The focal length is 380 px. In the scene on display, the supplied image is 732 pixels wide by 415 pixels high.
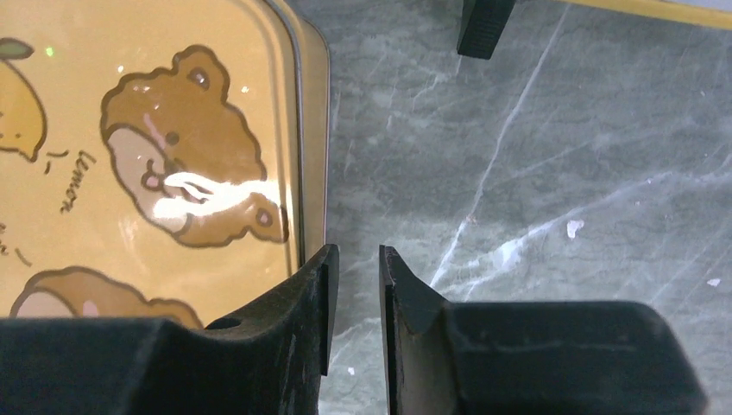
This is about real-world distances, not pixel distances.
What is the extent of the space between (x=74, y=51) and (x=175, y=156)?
0.126ft

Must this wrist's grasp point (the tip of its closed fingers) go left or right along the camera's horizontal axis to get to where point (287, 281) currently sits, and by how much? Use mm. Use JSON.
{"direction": "left", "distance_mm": 18}

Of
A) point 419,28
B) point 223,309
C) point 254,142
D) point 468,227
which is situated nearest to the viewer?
point 254,142

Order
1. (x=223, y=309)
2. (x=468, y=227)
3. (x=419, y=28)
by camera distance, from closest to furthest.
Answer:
(x=223, y=309)
(x=419, y=28)
(x=468, y=227)

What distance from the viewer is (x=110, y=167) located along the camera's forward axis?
0.388 feet

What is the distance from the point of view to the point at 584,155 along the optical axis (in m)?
0.169

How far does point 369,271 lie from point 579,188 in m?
0.109

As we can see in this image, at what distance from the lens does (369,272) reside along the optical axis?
193 millimetres

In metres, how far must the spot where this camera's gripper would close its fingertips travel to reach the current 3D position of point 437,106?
0.074

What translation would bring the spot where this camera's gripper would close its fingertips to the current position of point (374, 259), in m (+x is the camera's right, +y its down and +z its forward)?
(0.006, 0.009, 0.042)

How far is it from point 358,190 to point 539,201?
0.086 meters

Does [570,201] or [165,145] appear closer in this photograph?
[165,145]

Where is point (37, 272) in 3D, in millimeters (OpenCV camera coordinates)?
(-121, 24, 134)

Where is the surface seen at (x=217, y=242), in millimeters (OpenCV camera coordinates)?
(-51, 12, 124)

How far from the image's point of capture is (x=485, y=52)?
0.140m

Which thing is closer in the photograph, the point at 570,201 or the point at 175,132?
the point at 175,132

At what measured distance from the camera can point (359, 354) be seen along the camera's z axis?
0.208 metres

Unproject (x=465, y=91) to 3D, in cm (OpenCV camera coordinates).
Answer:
(4.1, -5.0, 16.4)

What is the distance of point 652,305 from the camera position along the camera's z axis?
18.9 centimetres

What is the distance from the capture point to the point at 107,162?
118mm

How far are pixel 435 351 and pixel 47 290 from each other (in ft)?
0.515

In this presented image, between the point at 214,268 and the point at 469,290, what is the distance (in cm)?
12.4

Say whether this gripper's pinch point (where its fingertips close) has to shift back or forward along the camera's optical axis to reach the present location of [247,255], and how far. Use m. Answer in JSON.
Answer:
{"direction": "back", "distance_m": 0.024}

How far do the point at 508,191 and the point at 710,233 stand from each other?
99 mm

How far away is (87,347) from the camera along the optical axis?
1.27 inches

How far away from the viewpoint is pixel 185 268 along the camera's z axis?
0.129m

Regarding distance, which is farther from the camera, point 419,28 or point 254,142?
point 419,28
